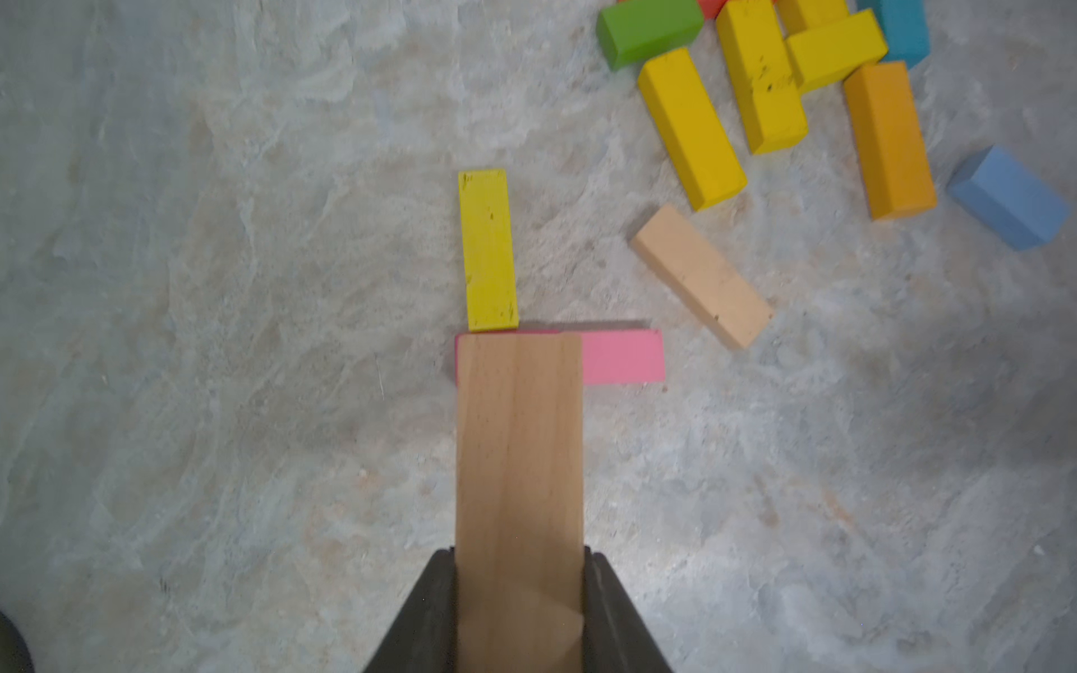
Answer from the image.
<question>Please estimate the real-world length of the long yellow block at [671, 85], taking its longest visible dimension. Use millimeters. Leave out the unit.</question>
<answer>91</answer>
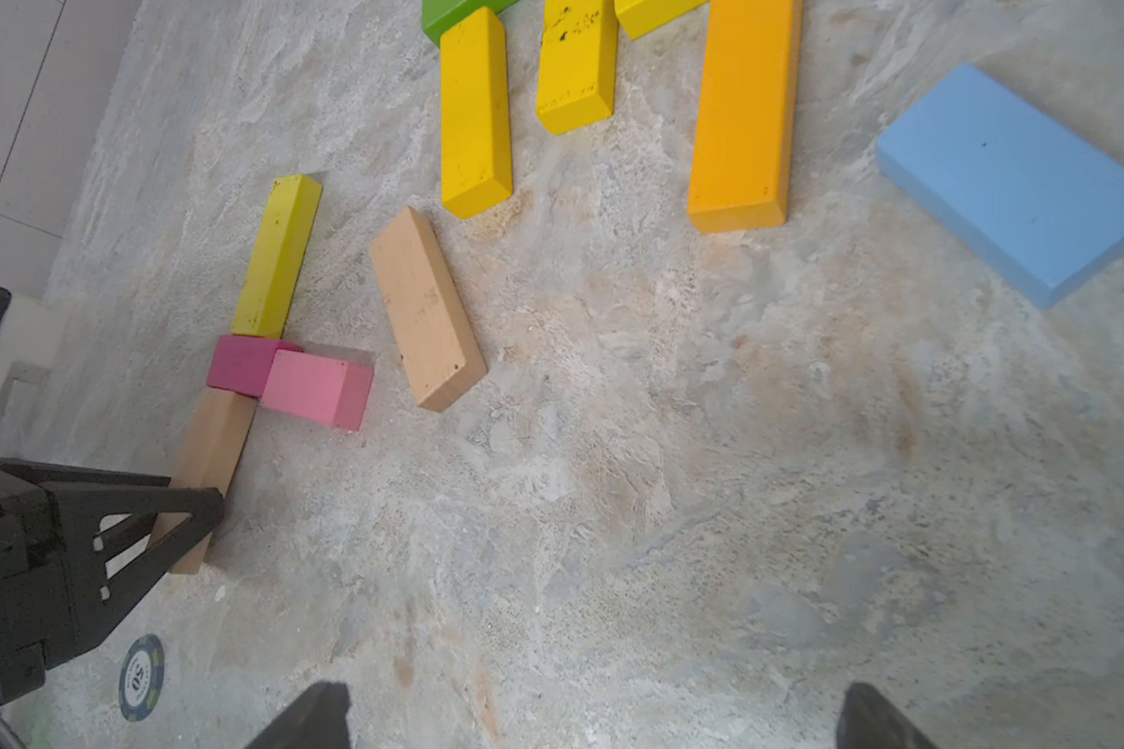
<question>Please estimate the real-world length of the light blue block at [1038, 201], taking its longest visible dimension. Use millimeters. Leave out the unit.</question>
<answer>61</answer>
